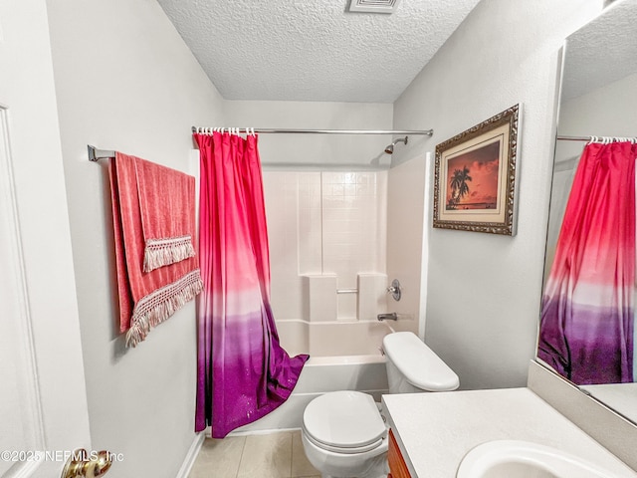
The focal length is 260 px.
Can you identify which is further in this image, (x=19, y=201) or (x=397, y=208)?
(x=397, y=208)

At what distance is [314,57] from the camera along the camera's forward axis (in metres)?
1.57

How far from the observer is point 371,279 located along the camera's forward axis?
2.38m

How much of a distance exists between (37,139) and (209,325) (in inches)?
52.6

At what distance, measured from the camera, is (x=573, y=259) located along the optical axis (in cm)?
78

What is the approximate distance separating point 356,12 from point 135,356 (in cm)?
178

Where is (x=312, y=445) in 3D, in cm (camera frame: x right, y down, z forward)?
(-3, 94, 117)

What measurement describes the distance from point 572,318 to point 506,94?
85 centimetres

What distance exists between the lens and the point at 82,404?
55 cm

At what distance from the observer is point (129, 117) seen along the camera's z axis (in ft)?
3.22

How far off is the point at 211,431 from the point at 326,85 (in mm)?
2528

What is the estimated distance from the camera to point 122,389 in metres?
0.93

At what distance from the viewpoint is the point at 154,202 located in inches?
40.0

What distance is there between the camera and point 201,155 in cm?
155

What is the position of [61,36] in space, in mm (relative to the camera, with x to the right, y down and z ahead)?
(-707, -556, 706)

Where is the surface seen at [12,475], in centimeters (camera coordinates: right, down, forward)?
(-48, 37, 41)

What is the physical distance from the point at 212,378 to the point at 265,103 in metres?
2.15

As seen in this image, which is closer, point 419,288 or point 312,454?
point 312,454

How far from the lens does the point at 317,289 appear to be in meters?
2.36

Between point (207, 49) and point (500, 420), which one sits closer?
point (500, 420)

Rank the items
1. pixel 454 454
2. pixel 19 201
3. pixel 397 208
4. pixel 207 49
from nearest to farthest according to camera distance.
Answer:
pixel 19 201
pixel 454 454
pixel 207 49
pixel 397 208

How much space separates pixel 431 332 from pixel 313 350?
1147mm

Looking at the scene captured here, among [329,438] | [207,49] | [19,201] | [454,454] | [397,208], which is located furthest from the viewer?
[397,208]
